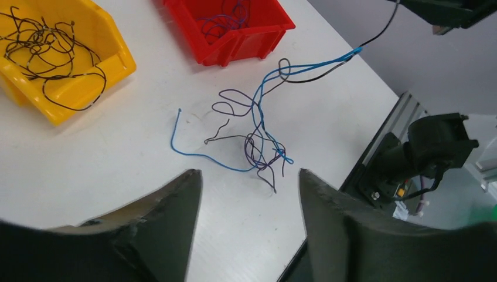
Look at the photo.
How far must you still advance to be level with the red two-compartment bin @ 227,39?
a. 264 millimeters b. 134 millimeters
a

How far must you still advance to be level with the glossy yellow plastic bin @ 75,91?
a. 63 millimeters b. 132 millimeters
b

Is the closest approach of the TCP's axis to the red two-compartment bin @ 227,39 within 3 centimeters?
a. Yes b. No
b

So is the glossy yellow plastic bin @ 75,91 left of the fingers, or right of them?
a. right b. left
b

